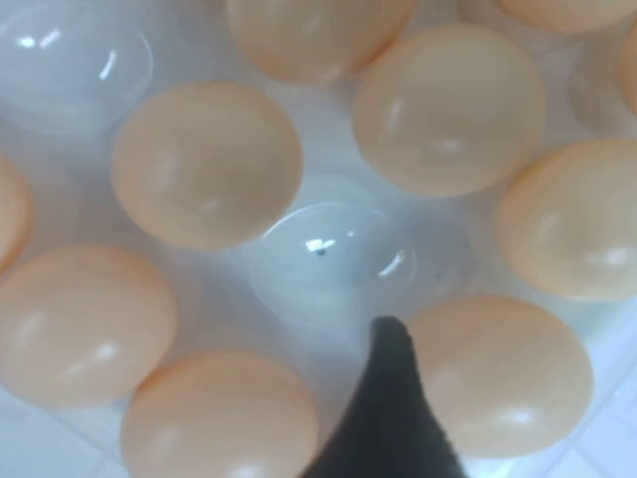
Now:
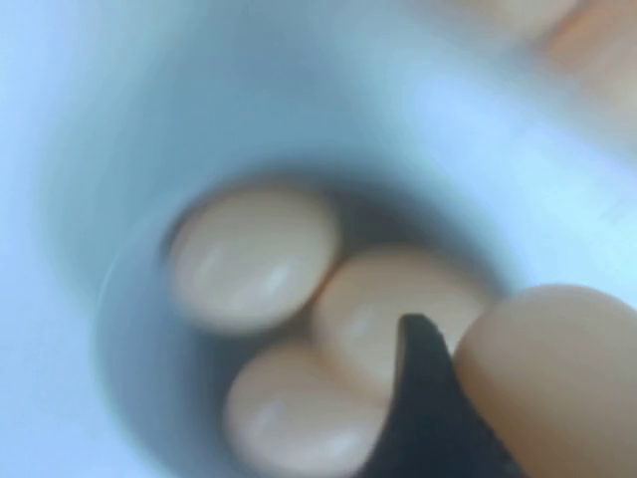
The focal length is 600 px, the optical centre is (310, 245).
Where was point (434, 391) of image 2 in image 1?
on the gripper
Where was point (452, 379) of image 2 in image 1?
on the gripper
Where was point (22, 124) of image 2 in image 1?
out of view
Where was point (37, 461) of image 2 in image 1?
out of view
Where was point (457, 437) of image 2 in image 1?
on the gripper
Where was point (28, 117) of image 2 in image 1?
out of view
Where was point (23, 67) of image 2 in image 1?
out of view
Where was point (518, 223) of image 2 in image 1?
out of view
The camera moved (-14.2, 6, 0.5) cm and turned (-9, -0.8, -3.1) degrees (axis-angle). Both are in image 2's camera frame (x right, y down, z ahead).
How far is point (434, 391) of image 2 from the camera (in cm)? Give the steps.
In image 1: it moves with the camera, so can't triangulate
Estimated depth ≈ 8.4 cm
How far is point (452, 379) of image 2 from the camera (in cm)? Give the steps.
In image 1: it moves with the camera, so can't triangulate
Estimated depth ≈ 8.7 cm
